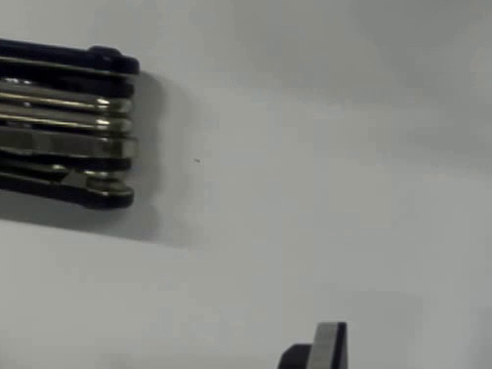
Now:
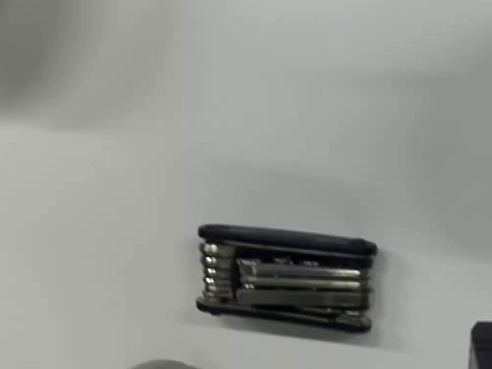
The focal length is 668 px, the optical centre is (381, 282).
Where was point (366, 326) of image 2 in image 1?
[121, 198]
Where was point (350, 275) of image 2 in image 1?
[90, 106]
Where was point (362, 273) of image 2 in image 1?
[112, 106]
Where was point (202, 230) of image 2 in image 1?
out of view
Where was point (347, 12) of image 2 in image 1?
out of view
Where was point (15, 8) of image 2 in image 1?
out of view
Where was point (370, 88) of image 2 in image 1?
out of view
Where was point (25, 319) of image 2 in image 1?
out of view
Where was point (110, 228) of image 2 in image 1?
out of view
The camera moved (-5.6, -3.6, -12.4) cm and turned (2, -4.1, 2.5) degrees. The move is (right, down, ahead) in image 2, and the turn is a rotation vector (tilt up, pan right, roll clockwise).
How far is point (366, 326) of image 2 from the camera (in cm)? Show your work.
In image 1: (121, 198)
Lens distortion: small
With the camera's turn undone = (121, 198) rotated by (-2, 4.1, -2.5) degrees = (173, 233)
Disparity in x = 173 - 366 = -193 px
Pixels from centre = 173 - 381 = -208 px
Depth = (focal length · move right - pixels from centre · move ahead) / disparity = (668 · (-5.6) - (-208) · (-12.4)) / (-193) = (-3740.8 - 2579.2) / (-193) = -6320 / (-193) = 32.7 cm
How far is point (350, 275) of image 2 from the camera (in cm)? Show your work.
In image 1: (90, 106)
Lens distortion: small
With the camera's turn undone = (90, 106) rotated by (-2, 4.1, -2.5) degrees = (141, 147)
Disparity in x = 141 - 350 = -209 px
Pixels from centre = 141 - 381 = -240 px
Depth = (focal length · move right - pixels from centre · move ahead) / disparity = (668 · (-5.6) - (-240) · (-12.4)) / (-209) = (-3740.8 - 2976) / (-209) = -6716.8 / (-209) = 32.1 cm
